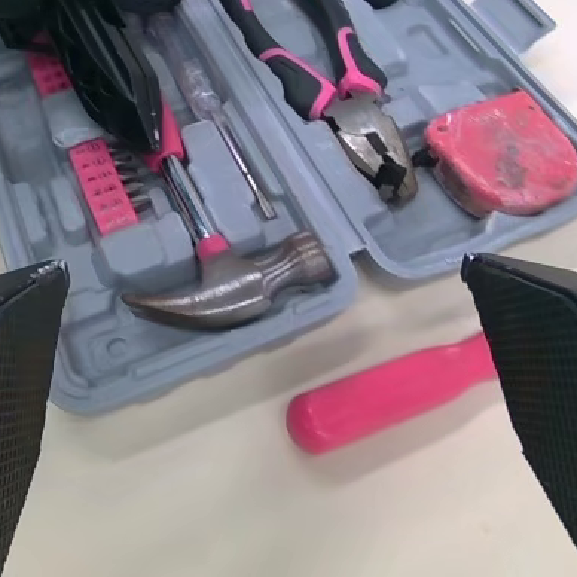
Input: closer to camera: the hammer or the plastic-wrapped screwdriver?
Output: Of the two, the hammer and the plastic-wrapped screwdriver, the one nearest the camera is the hammer.
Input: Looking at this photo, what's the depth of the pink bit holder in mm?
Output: The pink bit holder has a depth from the camera of 238 mm.
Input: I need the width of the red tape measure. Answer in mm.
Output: The estimated width of the red tape measure is 59 mm.
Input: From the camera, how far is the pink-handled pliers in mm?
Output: By my estimate, the pink-handled pliers are 274 mm from the camera.
